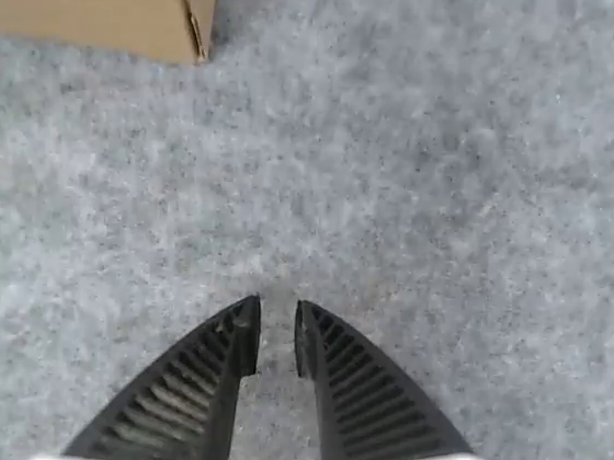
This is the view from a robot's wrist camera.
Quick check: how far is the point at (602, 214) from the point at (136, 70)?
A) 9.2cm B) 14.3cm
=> B) 14.3cm
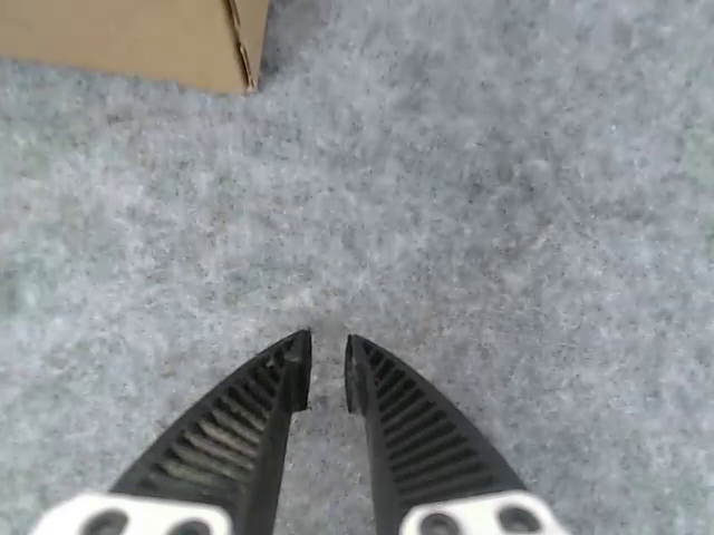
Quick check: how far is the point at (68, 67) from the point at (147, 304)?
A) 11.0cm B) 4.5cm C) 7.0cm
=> C) 7.0cm
